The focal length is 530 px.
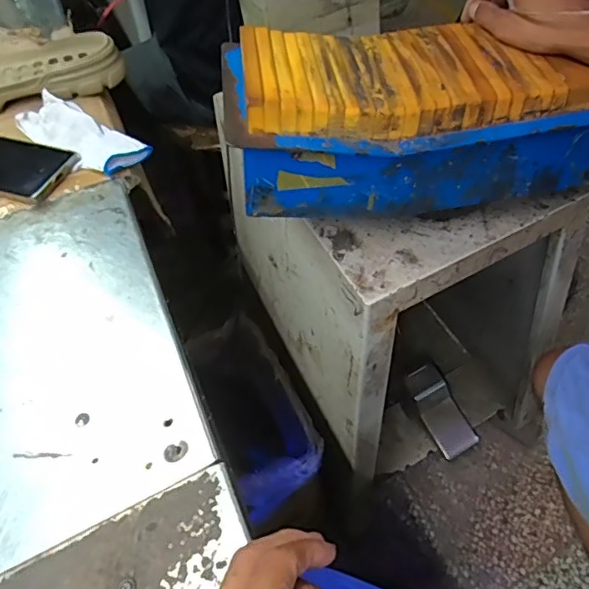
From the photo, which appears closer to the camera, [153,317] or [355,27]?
[153,317]

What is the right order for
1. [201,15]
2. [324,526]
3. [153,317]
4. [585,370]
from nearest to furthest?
[153,317]
[585,370]
[201,15]
[324,526]

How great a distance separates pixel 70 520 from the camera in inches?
14.97

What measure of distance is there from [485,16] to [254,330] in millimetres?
576

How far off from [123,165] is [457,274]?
0.38 m

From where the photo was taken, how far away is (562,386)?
623mm

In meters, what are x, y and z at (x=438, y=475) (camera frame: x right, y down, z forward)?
(0.280, 0.339, 1.052)

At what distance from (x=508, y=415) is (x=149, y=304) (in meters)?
0.85

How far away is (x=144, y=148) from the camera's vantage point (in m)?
0.61

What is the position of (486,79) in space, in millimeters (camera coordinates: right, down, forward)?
(167, -187, 430)

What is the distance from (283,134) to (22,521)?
1.063 feet

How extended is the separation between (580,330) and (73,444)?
3.598ft

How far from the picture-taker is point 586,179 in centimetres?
48.6

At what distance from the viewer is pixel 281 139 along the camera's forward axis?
422 millimetres

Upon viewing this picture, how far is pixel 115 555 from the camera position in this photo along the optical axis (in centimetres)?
36.1

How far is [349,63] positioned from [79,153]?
0.32 m

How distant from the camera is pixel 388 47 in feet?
1.59

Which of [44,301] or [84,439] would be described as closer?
[84,439]

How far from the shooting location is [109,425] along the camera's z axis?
41.6 centimetres

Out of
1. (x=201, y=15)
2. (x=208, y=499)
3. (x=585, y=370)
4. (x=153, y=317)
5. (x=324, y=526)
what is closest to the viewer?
(x=208, y=499)

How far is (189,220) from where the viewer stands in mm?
1297

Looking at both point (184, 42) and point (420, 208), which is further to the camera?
point (184, 42)

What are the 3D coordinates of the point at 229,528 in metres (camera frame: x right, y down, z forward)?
(-0.038, 0.143, 0.359)
